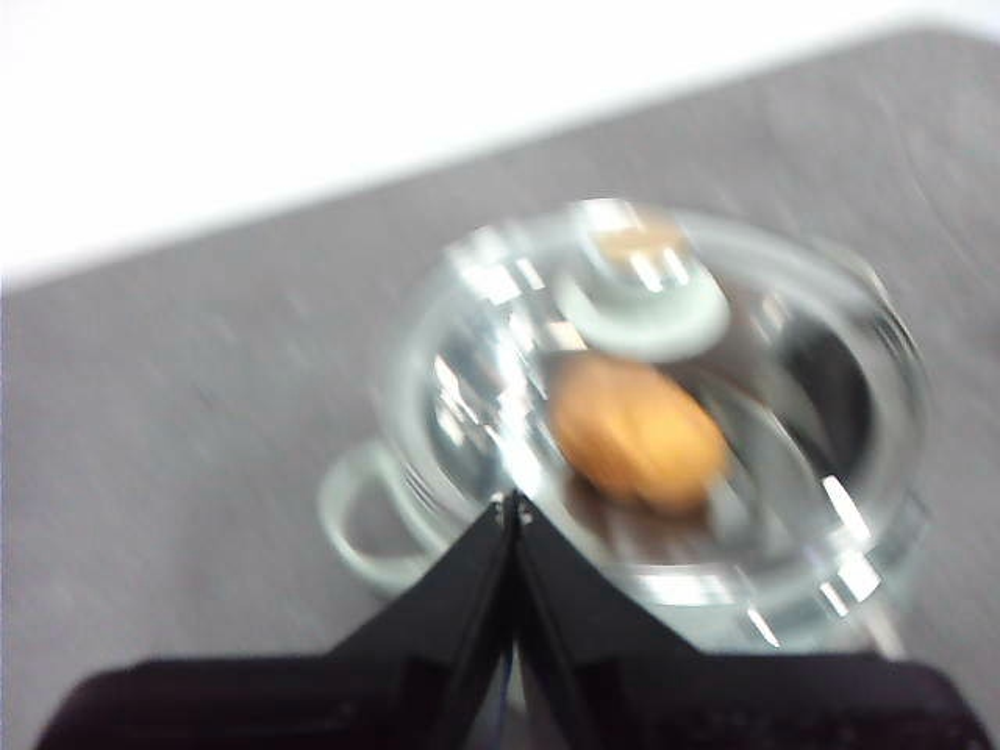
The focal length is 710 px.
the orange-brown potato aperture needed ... 3in
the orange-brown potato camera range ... 14in
